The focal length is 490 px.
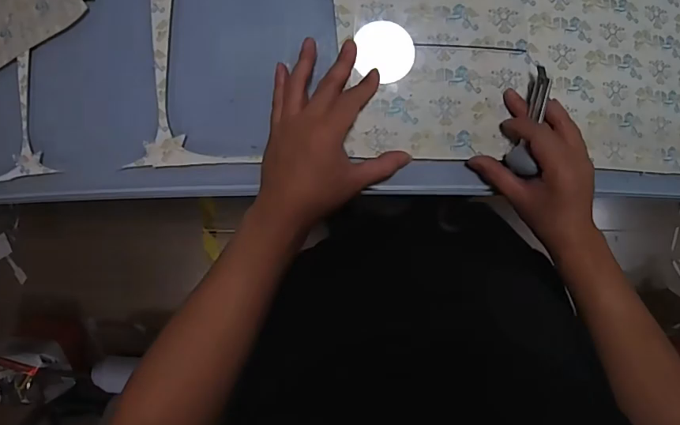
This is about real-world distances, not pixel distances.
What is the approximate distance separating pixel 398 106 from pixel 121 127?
0.28 m

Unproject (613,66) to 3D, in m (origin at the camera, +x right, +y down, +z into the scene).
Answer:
(0.284, -0.156, 0.433)

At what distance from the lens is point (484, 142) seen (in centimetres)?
45.6

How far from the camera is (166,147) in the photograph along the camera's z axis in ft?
1.54

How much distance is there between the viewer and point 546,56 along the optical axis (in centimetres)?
43.6

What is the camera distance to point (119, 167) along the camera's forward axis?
479mm

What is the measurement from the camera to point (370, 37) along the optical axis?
1.54 metres

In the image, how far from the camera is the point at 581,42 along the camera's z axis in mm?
433

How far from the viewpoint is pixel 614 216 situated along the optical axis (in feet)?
4.45

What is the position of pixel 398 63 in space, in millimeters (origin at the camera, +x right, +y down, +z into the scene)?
(199, -507, 1586)

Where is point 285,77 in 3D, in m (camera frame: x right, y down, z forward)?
(-0.051, -0.126, 0.441)

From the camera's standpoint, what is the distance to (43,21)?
0.44 meters

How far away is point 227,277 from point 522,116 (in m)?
0.30

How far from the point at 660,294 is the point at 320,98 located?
1.41 metres

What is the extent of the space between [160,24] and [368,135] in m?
0.24

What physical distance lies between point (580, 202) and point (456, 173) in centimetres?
12.8

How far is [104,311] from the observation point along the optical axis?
5.019 ft

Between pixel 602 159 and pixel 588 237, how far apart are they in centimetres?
9.9
